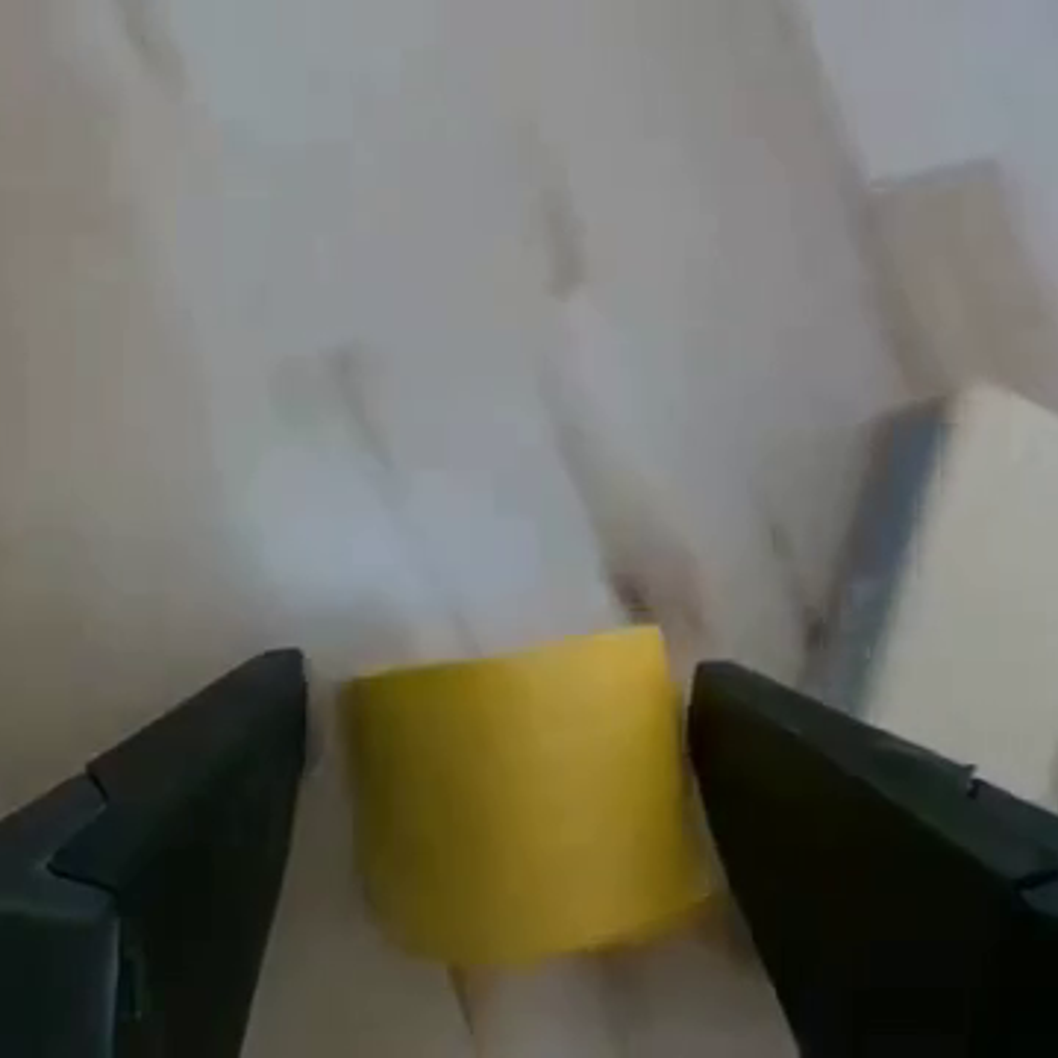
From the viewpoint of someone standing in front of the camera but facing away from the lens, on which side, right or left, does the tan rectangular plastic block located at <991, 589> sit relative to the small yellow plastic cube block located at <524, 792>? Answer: right
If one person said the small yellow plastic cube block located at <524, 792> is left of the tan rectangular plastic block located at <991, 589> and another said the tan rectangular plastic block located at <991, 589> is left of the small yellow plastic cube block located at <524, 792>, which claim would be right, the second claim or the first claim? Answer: the first claim
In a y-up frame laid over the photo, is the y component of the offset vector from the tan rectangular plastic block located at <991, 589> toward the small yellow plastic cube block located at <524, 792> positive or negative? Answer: negative
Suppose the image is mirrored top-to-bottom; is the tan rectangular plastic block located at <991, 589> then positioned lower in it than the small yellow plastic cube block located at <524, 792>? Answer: yes
